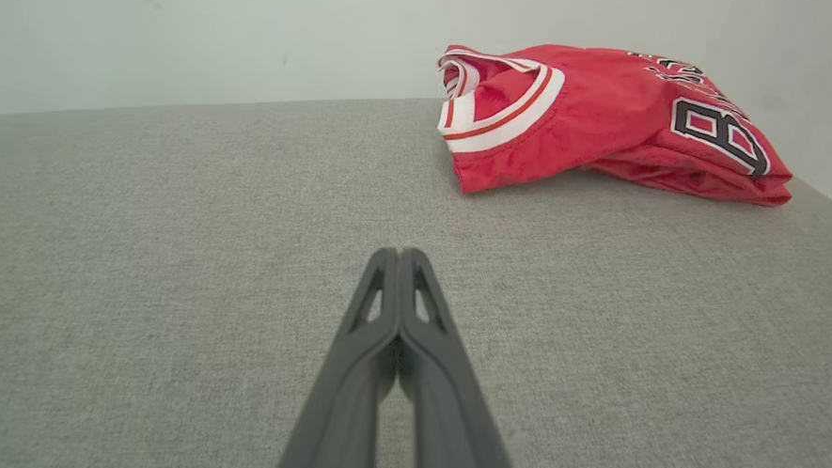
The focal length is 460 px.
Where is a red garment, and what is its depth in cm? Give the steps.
Pixel: (603, 117)
Opposite edges: (440, 116), (759, 129)
Apparent size = sqrt((759 - 440)**2 + (129 - 116)**2) = 319 px
Physical size ~ 19.4 cm
Depth = focal length * physical size / apparent size = 460 * 19.4 / 319 = 28.0 cm
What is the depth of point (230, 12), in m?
0.57
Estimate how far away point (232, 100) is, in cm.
63.5
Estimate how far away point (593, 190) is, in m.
0.30
